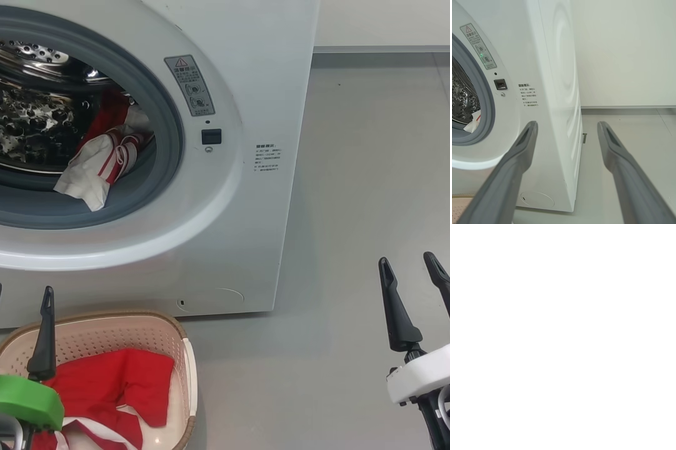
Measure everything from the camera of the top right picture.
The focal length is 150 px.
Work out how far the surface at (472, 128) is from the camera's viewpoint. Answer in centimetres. 43 cm
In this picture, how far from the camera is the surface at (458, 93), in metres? 0.70 m
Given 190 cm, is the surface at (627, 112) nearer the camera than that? Yep
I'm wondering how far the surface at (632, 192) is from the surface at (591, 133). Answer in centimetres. 86 cm
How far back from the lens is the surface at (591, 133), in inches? 36 in
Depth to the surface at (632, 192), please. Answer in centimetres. 6 cm
